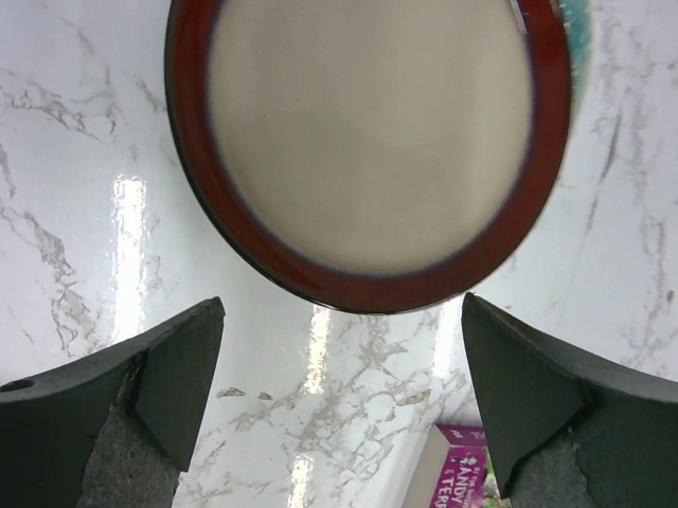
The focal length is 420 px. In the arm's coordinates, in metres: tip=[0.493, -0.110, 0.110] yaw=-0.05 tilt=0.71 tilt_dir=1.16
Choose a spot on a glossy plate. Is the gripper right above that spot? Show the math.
Glossy plate: at (316, 283)
Spot straight below the gripper: (315, 277)
Error right in the picture ~ 0.000 m
Error up in the picture ~ -0.002 m
Picture right, in the arm's axes = (cos(yaw), sin(yaw)) = (cos(-0.05), sin(-0.05)) = (0.999, -0.050)
Picture up, in the arm's axes = (-sin(yaw), cos(yaw)) = (0.050, 0.999)
Move = error right * picture right + error up * picture up = 0.000 * (0.999, -0.050) + (-0.002) * (0.050, 0.999) = (0.000, -0.002) m
New position = tip + move = (0.493, -0.110) + (0.000, -0.002) = (0.493, -0.112) m
Distance to move = sqrt(0.000**2 + (-0.002)**2) = 0.002 m
Lined up (within 0.02 m)? 0.002 < 0.02, so yes
